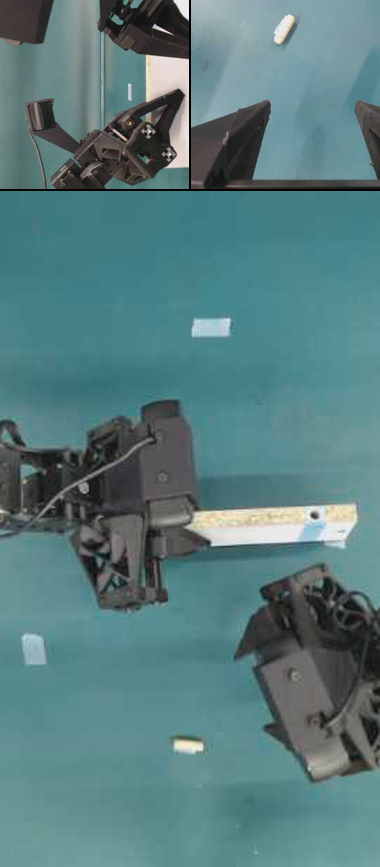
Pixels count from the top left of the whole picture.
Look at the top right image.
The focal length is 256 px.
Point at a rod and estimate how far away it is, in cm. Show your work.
Position in the image: (283, 29)
Edge pixels: (275, 42), (291, 15)
Apparent span = √((291 − 275)² + (42 − 15)²) = 31 px
Real span ≈ 2.5 cm
Distance = focal length × real span / apparent span = 256 × 2.5 / 31 = 20.6 cm
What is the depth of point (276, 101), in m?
0.199
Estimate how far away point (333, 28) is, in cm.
20.7
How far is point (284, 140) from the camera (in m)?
0.198
